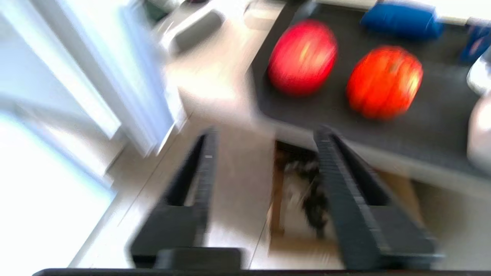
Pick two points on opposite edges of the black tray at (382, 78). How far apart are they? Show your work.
Physical size ≈ 30.7 cm
Opposite edges: (261, 47), (475, 102)
Size in the image = √((475 − 261)² + (102 − 47)²) = 221 px
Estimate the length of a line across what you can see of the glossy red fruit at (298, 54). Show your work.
Physical size ≈ 7.9 cm
Opposite edges: (277, 43), (329, 72)
Size in the image = √((329 − 277)² + (72 − 43)²) = 60 px
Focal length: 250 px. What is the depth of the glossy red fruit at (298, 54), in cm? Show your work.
Depth = focal length × physical size ÷ size in the image = 250 × 7.9 ÷ 60 = 32.9 cm
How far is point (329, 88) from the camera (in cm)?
35.2
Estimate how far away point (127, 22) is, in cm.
25.5
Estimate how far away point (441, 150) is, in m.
0.298
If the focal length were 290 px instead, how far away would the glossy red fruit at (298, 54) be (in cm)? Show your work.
Depth = focal length × physical size ÷ size in the image = 290 × 7.9 ÷ 60 = 38.2 cm
